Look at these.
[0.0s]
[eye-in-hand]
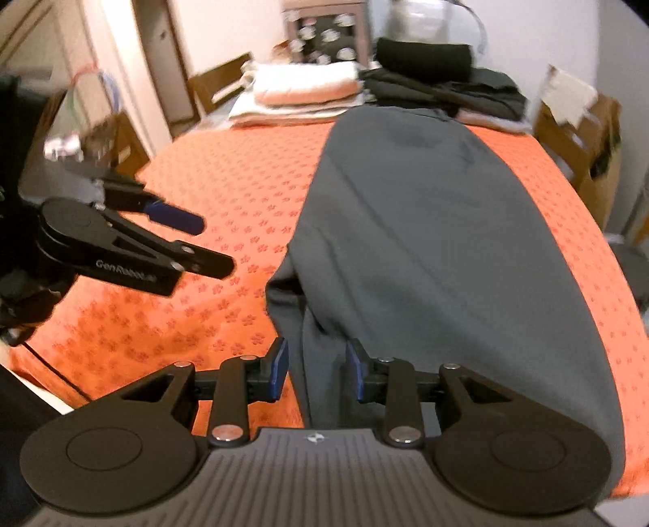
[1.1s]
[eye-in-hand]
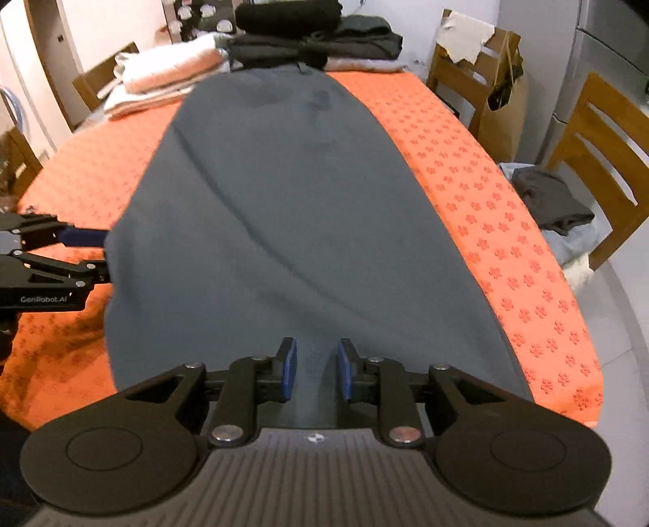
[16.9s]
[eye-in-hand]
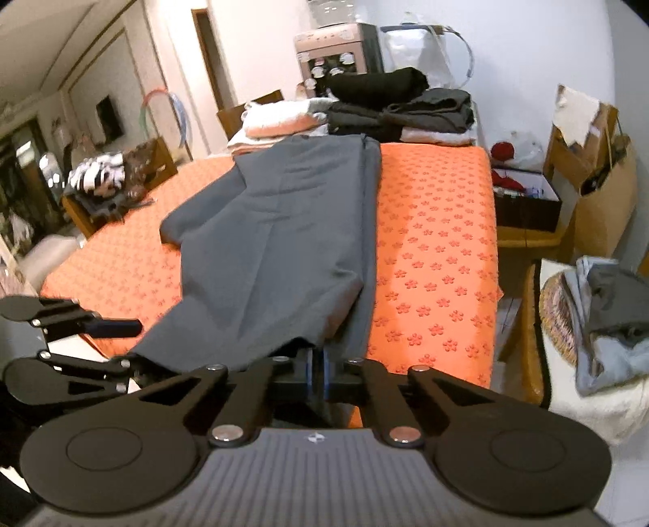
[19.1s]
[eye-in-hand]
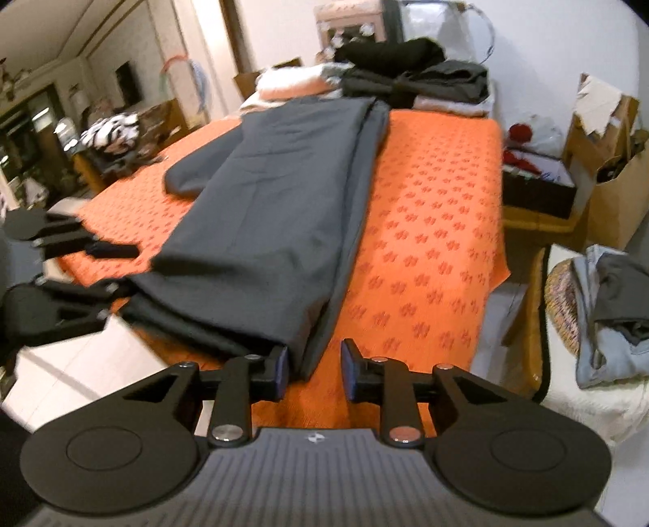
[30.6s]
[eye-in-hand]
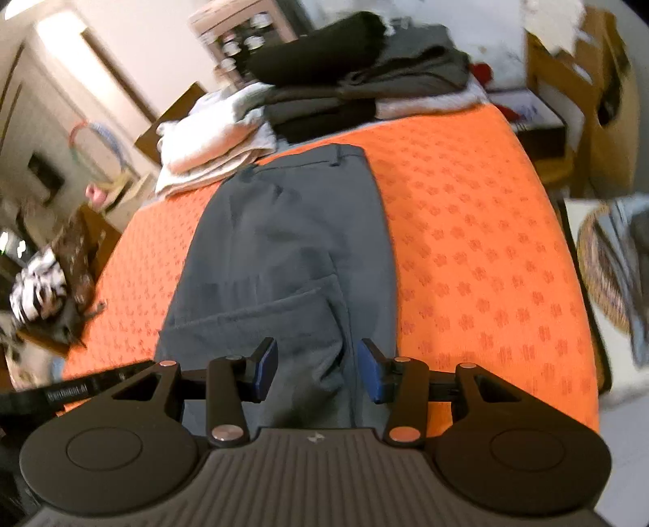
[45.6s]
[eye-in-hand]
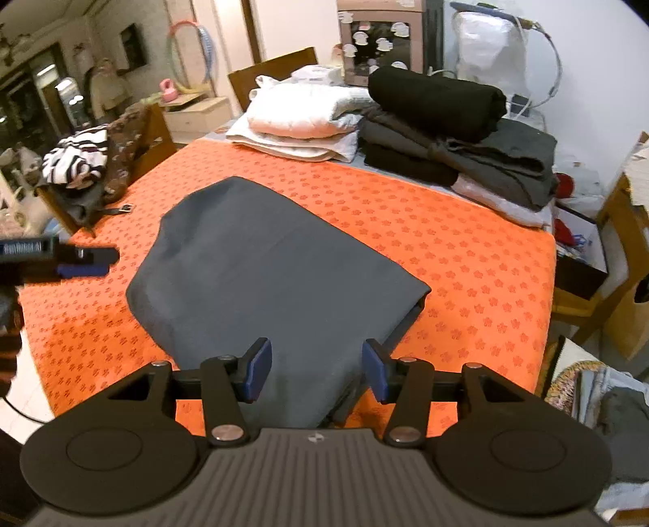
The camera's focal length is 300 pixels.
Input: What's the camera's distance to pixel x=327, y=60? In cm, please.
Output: roughly 99.0 centimeters
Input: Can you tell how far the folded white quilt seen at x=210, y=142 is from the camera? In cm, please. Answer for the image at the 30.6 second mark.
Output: roughly 44.0 centimeters
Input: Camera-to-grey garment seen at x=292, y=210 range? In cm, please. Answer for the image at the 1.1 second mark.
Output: roughly 23.6 centimeters
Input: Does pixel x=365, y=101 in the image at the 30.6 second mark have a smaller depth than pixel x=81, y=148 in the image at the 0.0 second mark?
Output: yep
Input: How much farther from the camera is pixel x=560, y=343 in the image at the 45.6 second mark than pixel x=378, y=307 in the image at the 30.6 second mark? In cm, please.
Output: 34.9 centimeters
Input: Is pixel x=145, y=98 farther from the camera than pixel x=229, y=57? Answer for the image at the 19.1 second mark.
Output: yep
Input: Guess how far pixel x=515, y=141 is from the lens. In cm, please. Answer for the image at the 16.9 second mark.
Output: roughly 93.0 centimeters
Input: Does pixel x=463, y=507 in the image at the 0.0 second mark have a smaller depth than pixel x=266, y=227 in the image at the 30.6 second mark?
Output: yep
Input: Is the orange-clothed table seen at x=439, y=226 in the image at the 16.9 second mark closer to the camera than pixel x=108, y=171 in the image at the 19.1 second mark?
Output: yep
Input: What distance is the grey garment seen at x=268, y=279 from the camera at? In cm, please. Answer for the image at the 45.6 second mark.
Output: roughly 27.9 centimeters
